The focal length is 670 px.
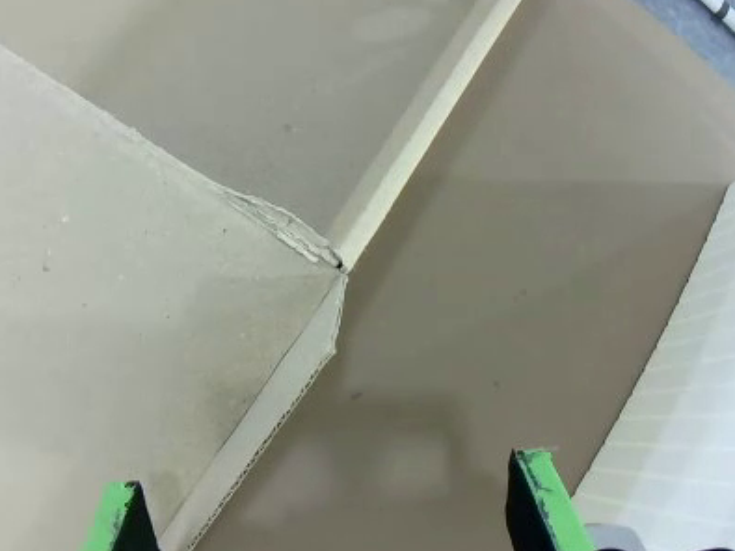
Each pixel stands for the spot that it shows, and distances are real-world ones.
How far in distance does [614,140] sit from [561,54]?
49mm

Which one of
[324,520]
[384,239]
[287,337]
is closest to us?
[287,337]

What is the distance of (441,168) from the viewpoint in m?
0.29

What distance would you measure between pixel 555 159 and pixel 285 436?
17.1 cm

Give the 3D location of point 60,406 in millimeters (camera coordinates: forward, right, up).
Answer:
(165, -82, -36)

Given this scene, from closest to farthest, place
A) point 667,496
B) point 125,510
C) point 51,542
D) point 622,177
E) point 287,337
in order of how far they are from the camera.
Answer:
1. point 125,510
2. point 287,337
3. point 51,542
4. point 667,496
5. point 622,177

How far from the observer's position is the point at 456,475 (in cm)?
26.7

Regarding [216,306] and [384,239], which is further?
[384,239]

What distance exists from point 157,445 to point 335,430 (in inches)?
4.24

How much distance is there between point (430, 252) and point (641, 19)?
0.18m

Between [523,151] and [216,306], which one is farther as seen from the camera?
[523,151]

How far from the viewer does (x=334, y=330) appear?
14.8 cm

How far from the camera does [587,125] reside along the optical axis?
0.31 m

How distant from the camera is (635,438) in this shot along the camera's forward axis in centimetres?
25.9

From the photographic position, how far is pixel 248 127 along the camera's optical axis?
27.3 cm

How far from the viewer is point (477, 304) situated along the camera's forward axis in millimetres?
280

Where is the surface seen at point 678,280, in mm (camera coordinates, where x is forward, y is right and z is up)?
(303, 150, -3)

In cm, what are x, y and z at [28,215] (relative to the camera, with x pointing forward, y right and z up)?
(14.9, -8.2, 1.4)

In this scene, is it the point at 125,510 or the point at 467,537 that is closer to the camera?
the point at 125,510

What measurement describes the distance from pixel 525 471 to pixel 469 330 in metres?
0.16

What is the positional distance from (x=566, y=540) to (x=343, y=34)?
0.801 feet

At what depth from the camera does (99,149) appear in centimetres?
14.3

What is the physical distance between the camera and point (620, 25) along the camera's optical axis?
32.2 cm
